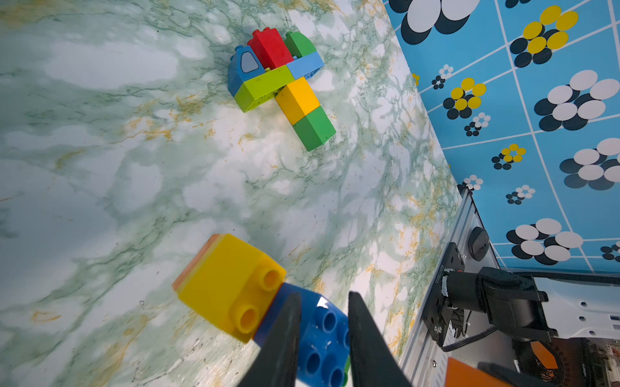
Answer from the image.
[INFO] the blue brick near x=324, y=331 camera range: 9.6 cm
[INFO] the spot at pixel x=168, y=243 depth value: 18.0 cm
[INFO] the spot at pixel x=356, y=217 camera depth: 32.5 cm
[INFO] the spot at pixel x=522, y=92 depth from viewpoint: 47.8 cm
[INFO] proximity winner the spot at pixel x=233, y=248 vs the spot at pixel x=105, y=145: the spot at pixel x=233, y=248
